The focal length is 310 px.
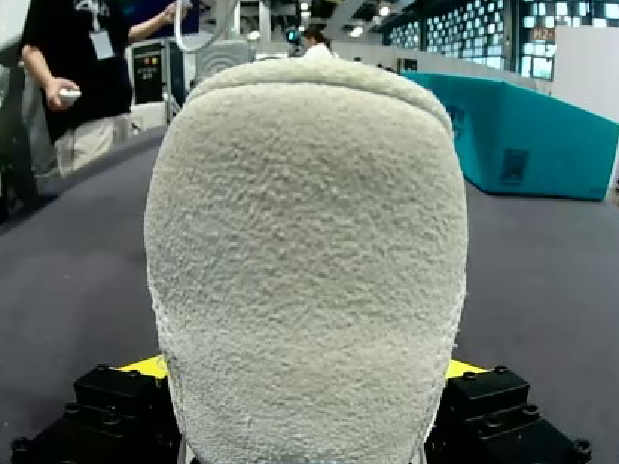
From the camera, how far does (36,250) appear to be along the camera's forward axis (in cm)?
21.6

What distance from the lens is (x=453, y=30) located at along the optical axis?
5.410 meters

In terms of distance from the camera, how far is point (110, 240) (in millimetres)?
237

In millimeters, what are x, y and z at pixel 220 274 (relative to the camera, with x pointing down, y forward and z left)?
(7, 53, 16)

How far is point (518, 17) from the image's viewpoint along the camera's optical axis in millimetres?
4043

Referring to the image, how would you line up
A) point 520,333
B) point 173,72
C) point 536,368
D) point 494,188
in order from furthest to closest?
point 173,72, point 494,188, point 520,333, point 536,368

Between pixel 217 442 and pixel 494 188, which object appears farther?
pixel 494 188

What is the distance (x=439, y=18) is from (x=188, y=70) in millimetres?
5638

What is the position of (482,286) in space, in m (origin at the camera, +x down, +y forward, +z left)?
(0.036, 0.189, -0.119)

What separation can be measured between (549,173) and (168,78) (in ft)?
15.045

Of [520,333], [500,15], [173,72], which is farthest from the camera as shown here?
[500,15]

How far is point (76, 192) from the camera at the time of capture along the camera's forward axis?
347 mm

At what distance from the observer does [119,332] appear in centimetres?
14.7

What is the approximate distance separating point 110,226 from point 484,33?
7.297 meters

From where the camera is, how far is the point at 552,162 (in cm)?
32.6

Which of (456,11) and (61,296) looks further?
(456,11)

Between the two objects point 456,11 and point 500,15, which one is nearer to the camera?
point 500,15

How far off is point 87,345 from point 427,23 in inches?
308.86

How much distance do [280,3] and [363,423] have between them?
733.2 cm

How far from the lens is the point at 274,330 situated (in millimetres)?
52

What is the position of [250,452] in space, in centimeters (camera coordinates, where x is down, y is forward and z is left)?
(4.6, 5.3, 1.2)

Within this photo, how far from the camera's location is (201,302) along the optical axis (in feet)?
0.179

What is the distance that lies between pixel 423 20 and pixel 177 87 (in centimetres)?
553.2
